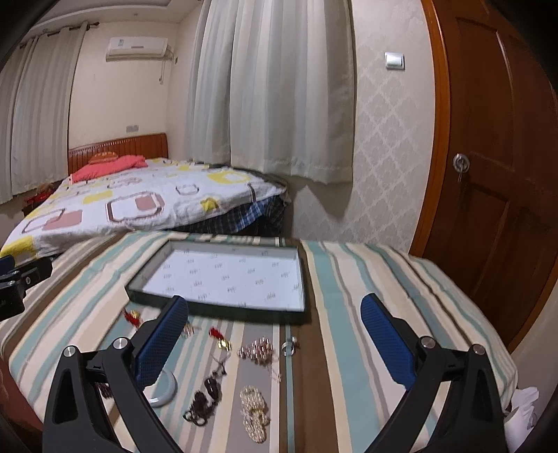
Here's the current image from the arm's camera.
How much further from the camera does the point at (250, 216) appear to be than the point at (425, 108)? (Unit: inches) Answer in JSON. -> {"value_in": 18.6}
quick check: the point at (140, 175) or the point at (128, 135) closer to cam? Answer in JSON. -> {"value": "point at (140, 175)"}
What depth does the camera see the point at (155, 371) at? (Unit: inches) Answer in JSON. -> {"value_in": 2.6}
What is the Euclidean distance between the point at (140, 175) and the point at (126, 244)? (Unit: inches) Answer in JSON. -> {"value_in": 42.6}
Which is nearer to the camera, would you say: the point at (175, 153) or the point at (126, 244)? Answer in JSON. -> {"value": "point at (126, 244)"}
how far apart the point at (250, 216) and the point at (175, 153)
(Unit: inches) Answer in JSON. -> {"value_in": 76.5}
